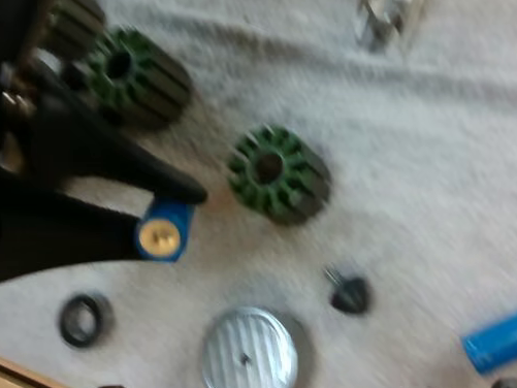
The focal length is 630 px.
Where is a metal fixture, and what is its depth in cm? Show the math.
Position in the image: (281, 180)
Edge pixels: (240, 140), (313, 214)
Apparent span = sqrt((313 - 240)^2 + (214 - 140)^2) = 104 px
Actual span: about 5.0 cm
Distance = focal length * actual span / apparent span = 630 * 5.0 / 104 = 30.3 cm
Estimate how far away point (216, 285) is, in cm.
32.6
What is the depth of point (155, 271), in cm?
33.9
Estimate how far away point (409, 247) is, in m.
0.294
